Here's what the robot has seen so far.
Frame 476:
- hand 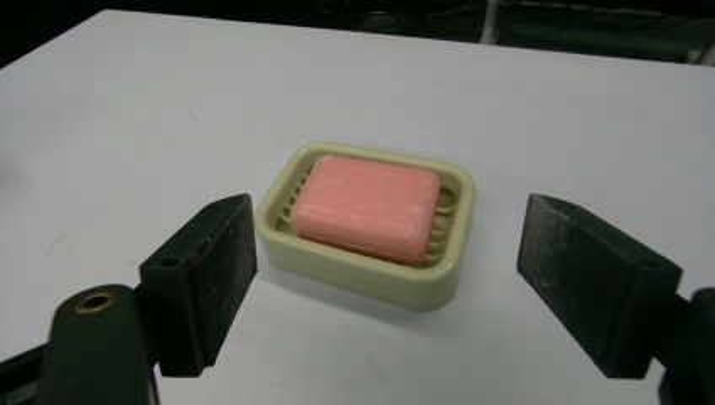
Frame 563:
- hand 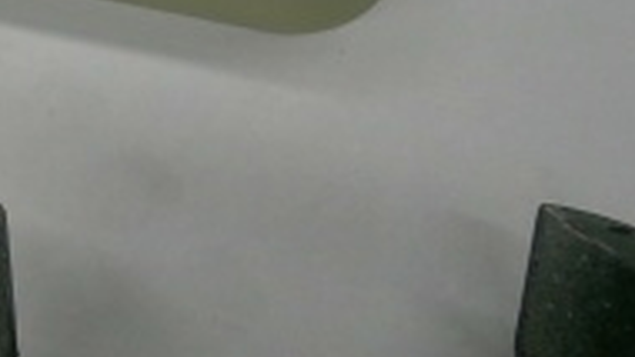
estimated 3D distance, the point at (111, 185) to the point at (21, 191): 1.6 centimetres
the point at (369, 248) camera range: 11.8 centimetres
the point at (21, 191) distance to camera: 11.8 centimetres
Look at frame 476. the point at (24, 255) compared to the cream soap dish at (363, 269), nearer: the cream soap dish at (363, 269)
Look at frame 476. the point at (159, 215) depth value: 27.3 centimetres
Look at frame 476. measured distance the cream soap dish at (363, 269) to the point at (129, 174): 23.4 centimetres
